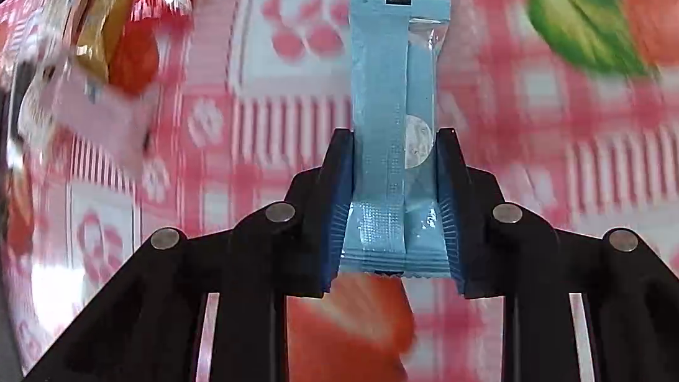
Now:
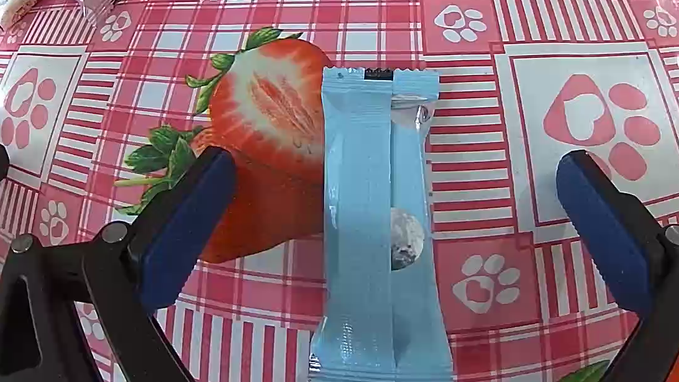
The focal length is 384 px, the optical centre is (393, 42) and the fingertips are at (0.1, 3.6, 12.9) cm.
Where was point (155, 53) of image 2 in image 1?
[205, 221]
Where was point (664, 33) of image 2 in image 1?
out of view
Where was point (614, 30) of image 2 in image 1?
out of view
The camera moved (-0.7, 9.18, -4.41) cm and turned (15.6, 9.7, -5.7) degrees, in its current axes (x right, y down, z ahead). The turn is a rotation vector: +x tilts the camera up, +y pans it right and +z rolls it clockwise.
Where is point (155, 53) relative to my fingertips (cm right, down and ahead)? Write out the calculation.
Match in image 1: (205, 221)
Lens distortion: too large to triangulate
Estimated depth ≈ 13.7 cm
Right of the camera ≈ -9.9 cm
Down from the camera ≈ 0.5 cm
From the fingertips = (right, down, depth) - fingertips = (-9.9, 0.5, 13.7) - (0.1, 3.6, 12.9) = (-10.0, -3.1, 0.8) cm
Between the fingers? no
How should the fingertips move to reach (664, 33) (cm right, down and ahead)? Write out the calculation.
Match in image 1: out of view, so can't triangulate
Estimated depth ≈ 14.1 cm
Right of the camera ≈ 12.1 cm
Down from the camera ≈ -0.4 cm
From the fingertips = (right, down, depth) - fingertips = (12.1, -0.4, 14.1) - (0.1, 3.6, 12.9) = (12.0, -4.0, 1.2) cm
Between the fingers? no
